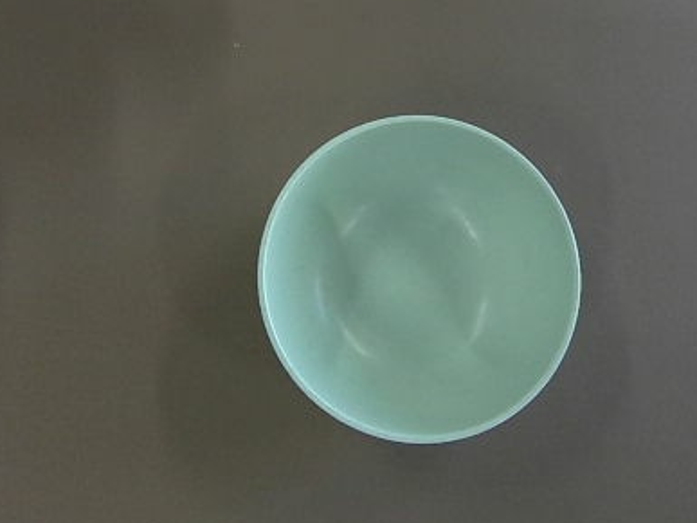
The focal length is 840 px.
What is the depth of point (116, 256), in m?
0.385
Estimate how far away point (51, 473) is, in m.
0.361
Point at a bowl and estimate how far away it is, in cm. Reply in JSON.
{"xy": [420, 278], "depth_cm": 39.8}
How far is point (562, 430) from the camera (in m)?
0.394
